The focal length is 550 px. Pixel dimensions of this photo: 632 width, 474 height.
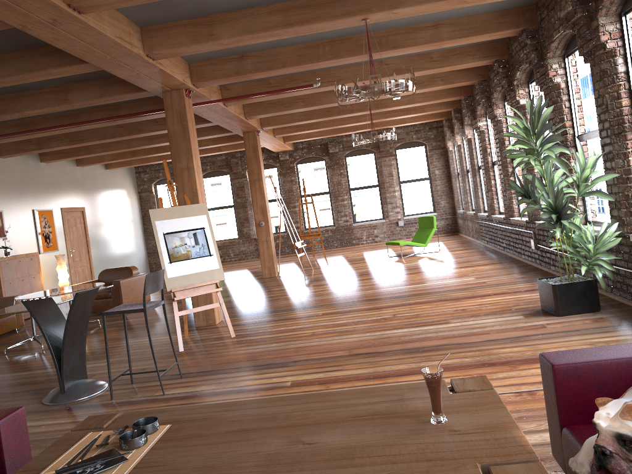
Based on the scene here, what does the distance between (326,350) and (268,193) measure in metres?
11.7

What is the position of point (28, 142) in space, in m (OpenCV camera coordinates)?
(-5.46, -1.31, 10.39)

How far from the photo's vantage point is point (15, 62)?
225 inches

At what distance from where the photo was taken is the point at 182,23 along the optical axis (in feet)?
18.1

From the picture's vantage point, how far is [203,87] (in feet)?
24.8

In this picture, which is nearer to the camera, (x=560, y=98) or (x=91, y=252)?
(x=560, y=98)

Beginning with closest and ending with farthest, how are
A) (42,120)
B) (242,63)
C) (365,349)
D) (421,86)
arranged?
(365,349) < (242,63) < (42,120) < (421,86)

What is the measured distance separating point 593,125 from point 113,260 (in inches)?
484

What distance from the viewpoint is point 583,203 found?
6449 millimetres

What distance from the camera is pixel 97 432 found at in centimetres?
221

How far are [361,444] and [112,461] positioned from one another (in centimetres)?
87

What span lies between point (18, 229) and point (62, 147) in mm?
1968

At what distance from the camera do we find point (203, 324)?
7086 mm

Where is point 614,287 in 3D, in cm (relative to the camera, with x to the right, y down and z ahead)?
(302, 77, 553)

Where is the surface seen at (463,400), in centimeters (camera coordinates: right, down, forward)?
(54, 70, 202)

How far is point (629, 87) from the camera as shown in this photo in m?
4.98

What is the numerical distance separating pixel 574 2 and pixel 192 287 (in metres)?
4.84

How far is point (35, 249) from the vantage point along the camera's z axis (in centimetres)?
1135

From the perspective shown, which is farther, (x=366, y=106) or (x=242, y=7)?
(x=366, y=106)

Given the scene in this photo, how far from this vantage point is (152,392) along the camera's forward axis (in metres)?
4.54

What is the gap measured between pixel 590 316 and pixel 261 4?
4.29 meters

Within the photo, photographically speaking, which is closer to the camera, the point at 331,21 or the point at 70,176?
the point at 331,21

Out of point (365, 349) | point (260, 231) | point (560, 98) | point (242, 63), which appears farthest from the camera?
point (260, 231)
